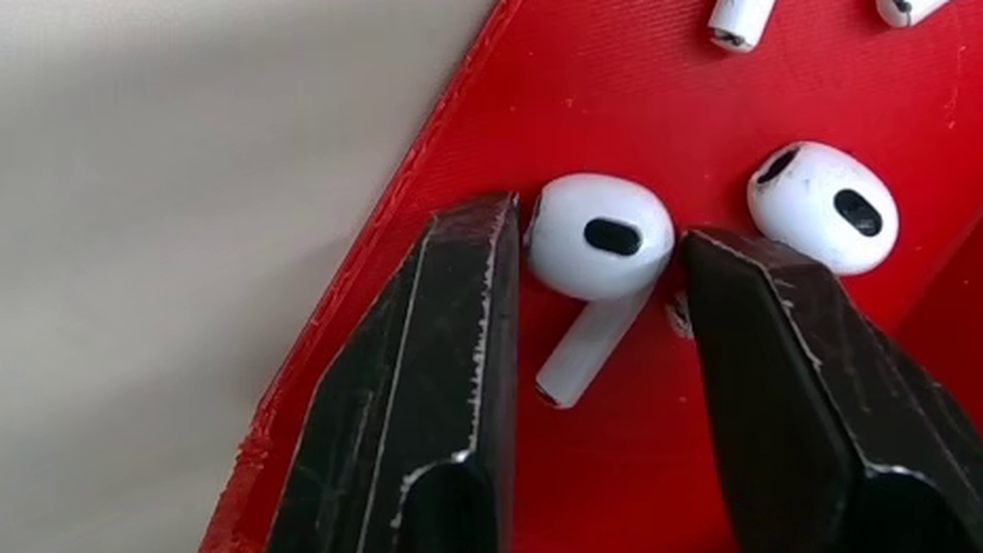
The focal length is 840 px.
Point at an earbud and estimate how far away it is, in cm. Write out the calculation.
Location: (849, 210)
Opposite edges: (757, 169), (893, 241)
Size in pixels = √((893 − 757)² + (241 − 169)²) = 154 px
Actual size ≈ 1.8 cm
Distance from the camera = focal length × actual size / size in pixels = 840 × 1.8 / 154 = 9.8 cm
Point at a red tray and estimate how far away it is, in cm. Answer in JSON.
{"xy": [509, 89], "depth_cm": 9.9}
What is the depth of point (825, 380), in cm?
6.7
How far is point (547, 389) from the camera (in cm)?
10.9
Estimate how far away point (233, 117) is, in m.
0.097
